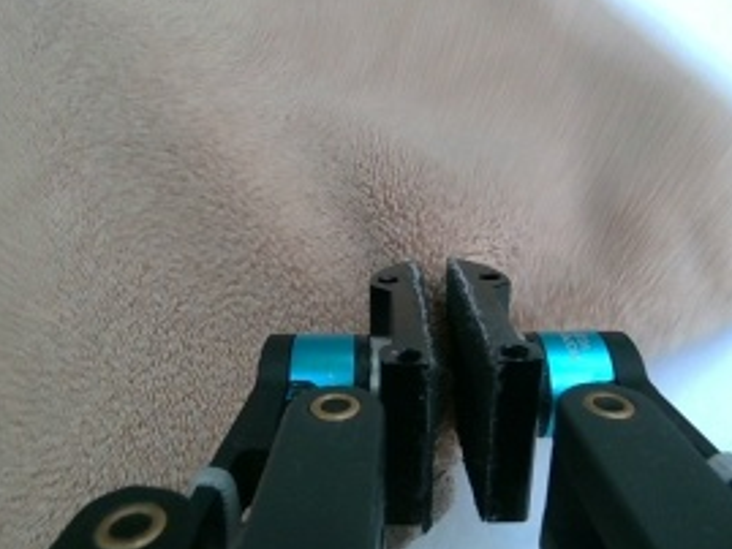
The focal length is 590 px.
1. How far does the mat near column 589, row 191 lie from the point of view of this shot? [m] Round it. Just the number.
0.16
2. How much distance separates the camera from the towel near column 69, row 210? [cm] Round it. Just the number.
17
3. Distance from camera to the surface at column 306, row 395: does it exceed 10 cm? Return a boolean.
false
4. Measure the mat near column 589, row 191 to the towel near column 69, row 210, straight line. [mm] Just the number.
147
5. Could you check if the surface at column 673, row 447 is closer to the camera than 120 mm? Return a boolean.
true
